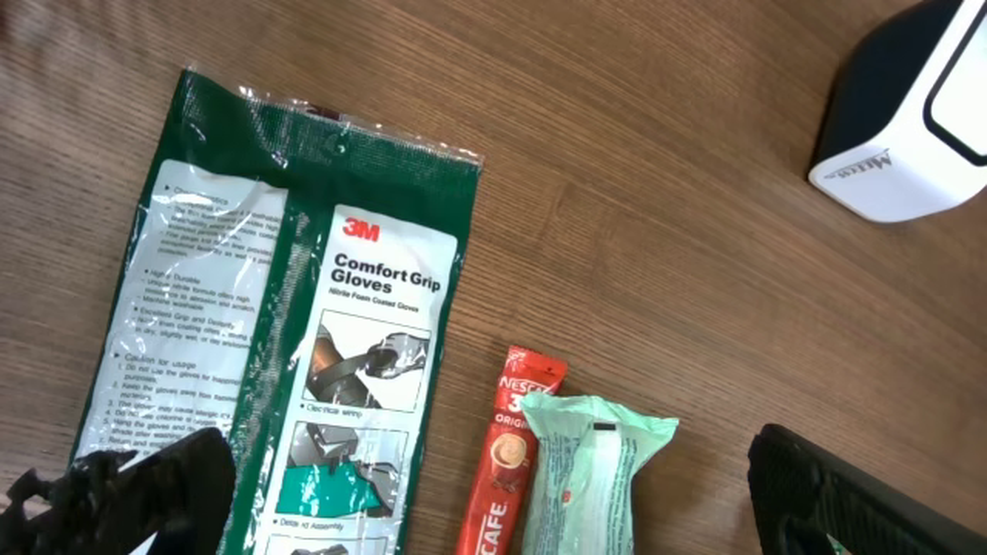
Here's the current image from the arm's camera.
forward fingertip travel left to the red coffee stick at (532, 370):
5.3 inches.
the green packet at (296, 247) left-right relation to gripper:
Left.
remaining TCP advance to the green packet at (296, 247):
4.9 inches.
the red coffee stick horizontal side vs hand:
Right.
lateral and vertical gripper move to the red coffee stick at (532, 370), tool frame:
0.8 inches to the right and 3.1 inches down.
